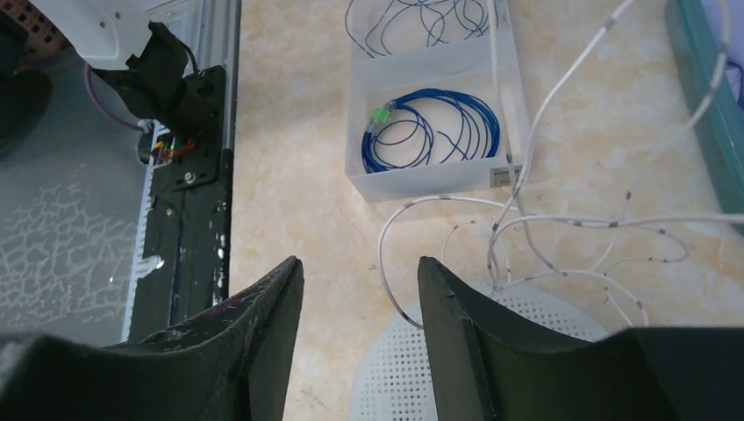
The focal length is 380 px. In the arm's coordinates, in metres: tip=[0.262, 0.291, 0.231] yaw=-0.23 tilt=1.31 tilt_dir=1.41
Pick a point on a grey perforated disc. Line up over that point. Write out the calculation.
Grey perforated disc: at (394, 394)
Going straight down, the gripper lands at: (425, 335)
Gap right in the picture ≈ -0.018 m
Gap up in the picture ≈ -0.047 m
Picture right, in the arm's axes = (cos(yaw), sin(yaw)) = (cos(-0.23), sin(-0.23)) = (0.974, -0.228)
Picture up, in the arm's axes = (-sin(yaw), cos(yaw)) = (0.228, 0.974)
Move = gap right × picture right + gap up × picture up = -0.018 × (0.974, -0.228) + (-0.047) × (0.228, 0.974) = (-0.028, -0.042) m
Goal = tip + move = (0.262, 0.291) + (-0.028, -0.042) = (0.234, 0.249) m
Length of the move = √((-0.028)² + (-0.042)²) = 0.050 m
Lined up before the move (within 0.02 m)? 0.050 ≥ 0.02, so no
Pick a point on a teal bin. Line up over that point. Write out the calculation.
Teal bin: at (719, 129)
Going straight down, the gripper lands at: (425, 335)
Gap right in the picture ≈ 0.229 m
Gap up in the picture ≈ 0.126 m
Picture right, in the arm's axes = (cos(yaw), sin(yaw)) = (cos(-0.23), sin(-0.23)) = (0.974, -0.228)
Picture up, in the arm's axes = (-sin(yaw), cos(yaw)) = (0.228, 0.974)
Move = gap right × picture right + gap up × picture up = 0.229 × (0.974, -0.228) + 0.126 × (0.228, 0.974) = (0.252, 0.071) m
Goal = tip + move = (0.262, 0.291) + (0.252, 0.071) = (0.514, 0.362) m
Length of the move = √(0.252² + 0.071²) = 0.262 m
Lined up before the move (within 0.02 m)? 0.262 ≥ 0.02, so no
